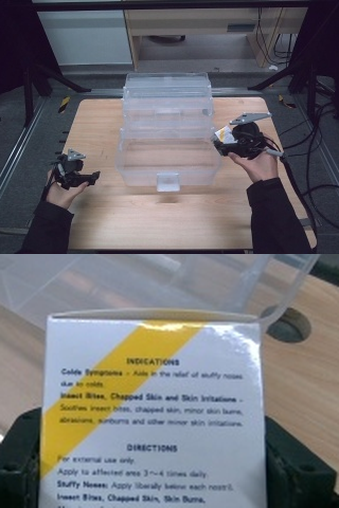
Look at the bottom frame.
### Is the spot at pixel (326, 360) or the small white medicine carton @ (155, 463) the nearer one?
The small white medicine carton @ (155, 463).

### I'd like the distance from the camera to the spot at pixel (318, 501). (Unit: metres)
0.075 metres from the camera.

### Please determine how far apart the small white medicine carton @ (155, 463) and the spot at pixel (228, 345) are. (Unit: metres)
~0.031 metres

### How far does the camera sit from the spot at pixel (331, 291)? (Unit: metres)
0.440 metres, roughly.

